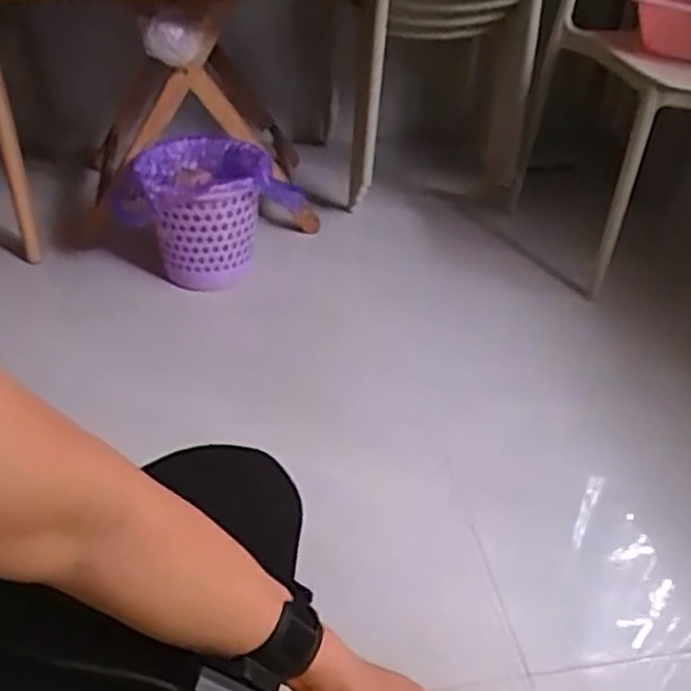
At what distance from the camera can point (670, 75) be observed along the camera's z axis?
130.6 cm

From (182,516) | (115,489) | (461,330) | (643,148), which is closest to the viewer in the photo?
(115,489)

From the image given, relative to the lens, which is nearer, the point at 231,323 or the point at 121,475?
the point at 121,475

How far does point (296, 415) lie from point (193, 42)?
69.1 cm

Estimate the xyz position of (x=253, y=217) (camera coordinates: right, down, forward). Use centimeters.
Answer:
(-16.3, -22.5, 138.4)

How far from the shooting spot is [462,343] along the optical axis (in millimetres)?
1689

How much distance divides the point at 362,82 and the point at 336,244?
0.323 metres

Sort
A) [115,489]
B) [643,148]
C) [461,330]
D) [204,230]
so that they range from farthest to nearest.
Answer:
1. [461,330]
2. [643,148]
3. [204,230]
4. [115,489]

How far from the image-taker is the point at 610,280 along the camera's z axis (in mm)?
1508

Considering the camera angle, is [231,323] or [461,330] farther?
[461,330]

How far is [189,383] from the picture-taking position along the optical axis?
1.512m

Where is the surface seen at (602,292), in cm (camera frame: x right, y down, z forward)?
(49.9, -10.3, 151.2)

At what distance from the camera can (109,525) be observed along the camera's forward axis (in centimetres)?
38.8

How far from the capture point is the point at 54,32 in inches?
62.42

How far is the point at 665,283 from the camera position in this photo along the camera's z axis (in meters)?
1.523

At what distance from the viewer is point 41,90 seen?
1.704 m

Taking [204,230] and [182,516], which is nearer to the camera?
[182,516]

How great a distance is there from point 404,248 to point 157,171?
0.563 meters

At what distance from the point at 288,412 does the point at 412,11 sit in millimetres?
762

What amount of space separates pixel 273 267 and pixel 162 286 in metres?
0.237

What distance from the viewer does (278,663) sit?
460 mm

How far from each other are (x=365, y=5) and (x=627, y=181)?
63.0 cm

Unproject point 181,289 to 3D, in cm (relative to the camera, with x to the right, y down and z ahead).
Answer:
(-31.2, -10.6, 148.9)
